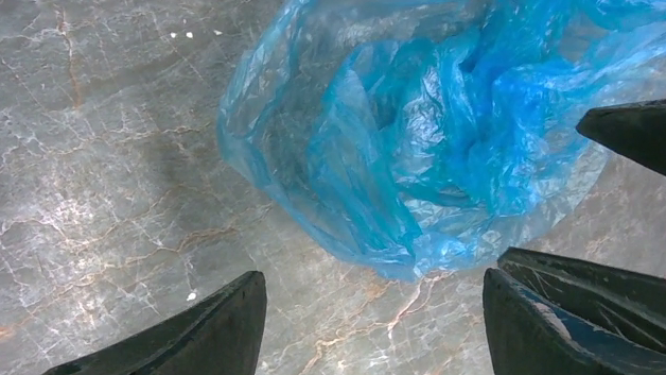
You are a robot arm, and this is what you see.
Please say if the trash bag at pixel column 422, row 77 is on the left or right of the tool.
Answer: Right
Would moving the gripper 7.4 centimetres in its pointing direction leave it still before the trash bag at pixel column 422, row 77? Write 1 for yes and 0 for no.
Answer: 1
